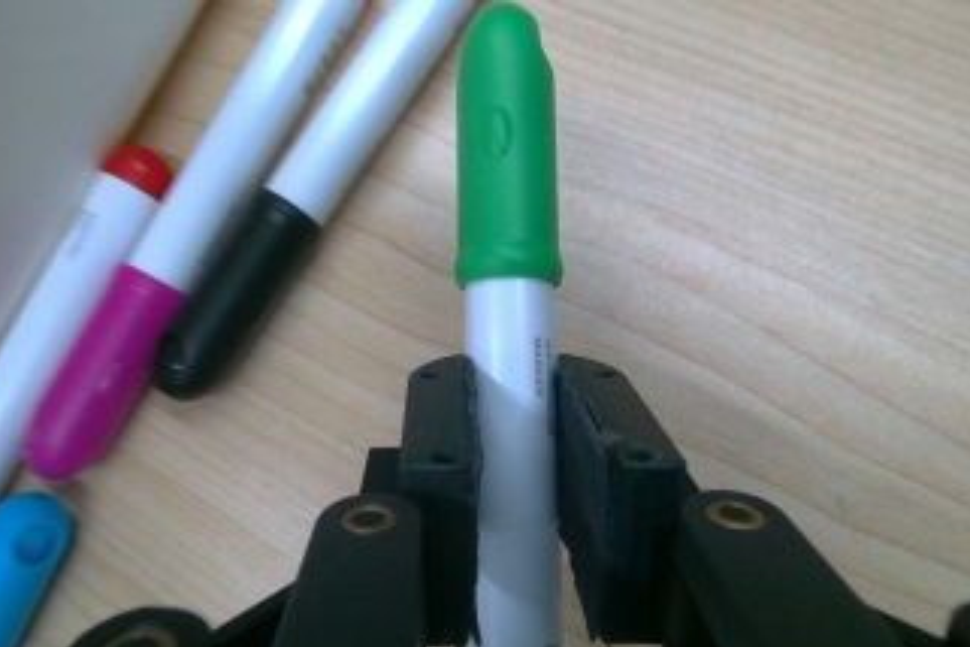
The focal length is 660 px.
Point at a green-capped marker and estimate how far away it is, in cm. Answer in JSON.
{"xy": [506, 167], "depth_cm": 9.4}
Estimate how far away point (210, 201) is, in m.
0.139
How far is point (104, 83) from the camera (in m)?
0.133
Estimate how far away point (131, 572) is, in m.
0.141
